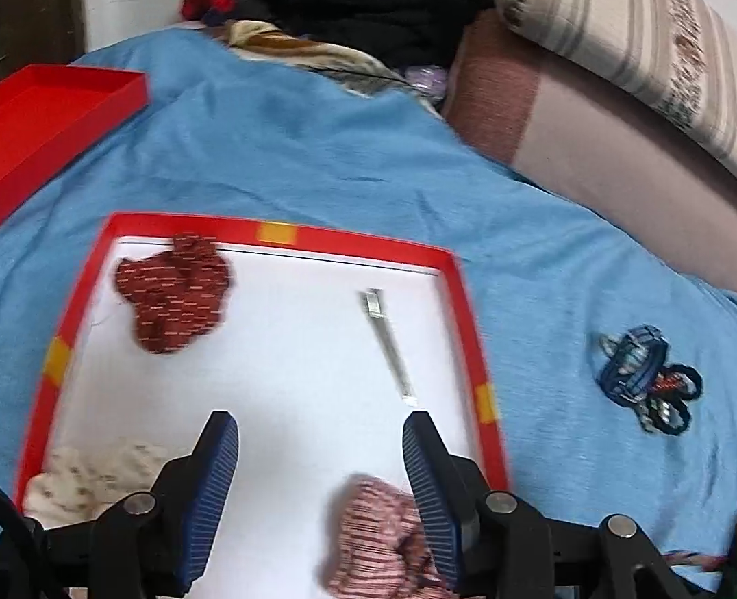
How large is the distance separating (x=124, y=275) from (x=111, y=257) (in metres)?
0.049

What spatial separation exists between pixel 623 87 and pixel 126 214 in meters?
0.580

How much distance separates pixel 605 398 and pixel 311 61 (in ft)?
1.693

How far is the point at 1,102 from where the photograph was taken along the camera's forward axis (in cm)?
33.7

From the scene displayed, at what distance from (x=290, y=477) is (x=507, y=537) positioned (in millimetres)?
168

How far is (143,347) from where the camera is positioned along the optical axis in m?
0.230

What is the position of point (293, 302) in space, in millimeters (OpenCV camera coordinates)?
(-51, 2, 282)

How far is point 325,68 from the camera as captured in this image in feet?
1.606

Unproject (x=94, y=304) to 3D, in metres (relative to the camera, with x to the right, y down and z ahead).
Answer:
(-0.178, 0.002, 0.233)

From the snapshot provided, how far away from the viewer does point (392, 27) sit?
0.525 m

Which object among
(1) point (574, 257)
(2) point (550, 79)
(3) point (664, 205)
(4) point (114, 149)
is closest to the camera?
(4) point (114, 149)

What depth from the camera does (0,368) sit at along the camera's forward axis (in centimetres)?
18.8

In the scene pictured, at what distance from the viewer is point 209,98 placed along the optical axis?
0.404 metres

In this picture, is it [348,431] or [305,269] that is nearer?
[348,431]

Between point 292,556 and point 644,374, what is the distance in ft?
1.047

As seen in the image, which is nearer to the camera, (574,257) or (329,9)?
(574,257)

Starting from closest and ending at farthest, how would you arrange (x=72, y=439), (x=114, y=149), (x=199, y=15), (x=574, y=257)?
(x=72, y=439)
(x=114, y=149)
(x=574, y=257)
(x=199, y=15)

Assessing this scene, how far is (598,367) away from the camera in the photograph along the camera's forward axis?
0.340 m

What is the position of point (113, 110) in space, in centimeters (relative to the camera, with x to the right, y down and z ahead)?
(-24.5, -19.1, 32.9)

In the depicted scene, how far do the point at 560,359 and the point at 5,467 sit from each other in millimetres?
406

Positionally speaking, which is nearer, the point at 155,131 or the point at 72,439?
the point at 72,439

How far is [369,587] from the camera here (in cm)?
16.5

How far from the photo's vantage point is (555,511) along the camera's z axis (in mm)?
245
